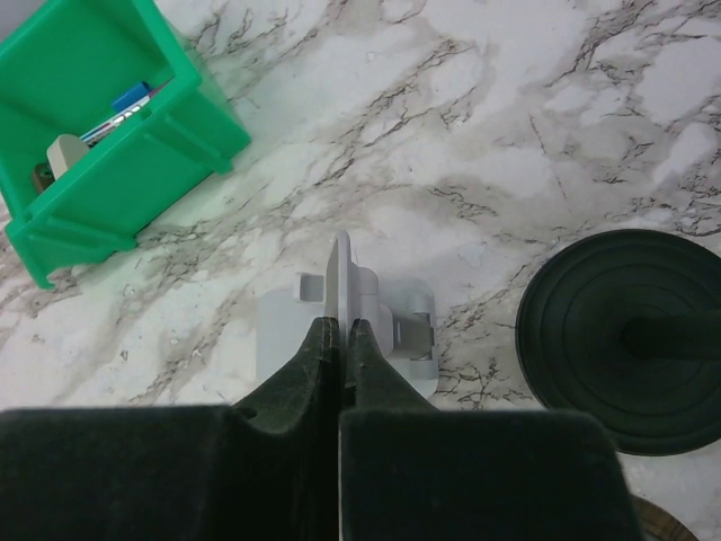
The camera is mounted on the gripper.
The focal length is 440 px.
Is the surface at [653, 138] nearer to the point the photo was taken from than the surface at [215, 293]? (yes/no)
Yes
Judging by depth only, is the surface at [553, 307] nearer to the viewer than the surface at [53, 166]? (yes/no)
Yes
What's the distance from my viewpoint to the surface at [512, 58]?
Close to 267 mm.
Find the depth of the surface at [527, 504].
It's about 29 mm away.
